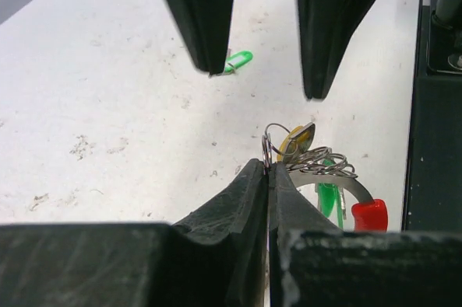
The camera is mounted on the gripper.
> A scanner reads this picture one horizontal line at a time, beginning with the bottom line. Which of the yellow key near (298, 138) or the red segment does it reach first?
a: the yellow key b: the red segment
b
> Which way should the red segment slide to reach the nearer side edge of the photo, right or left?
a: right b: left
a
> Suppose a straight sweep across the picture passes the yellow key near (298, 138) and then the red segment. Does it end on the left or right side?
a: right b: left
a
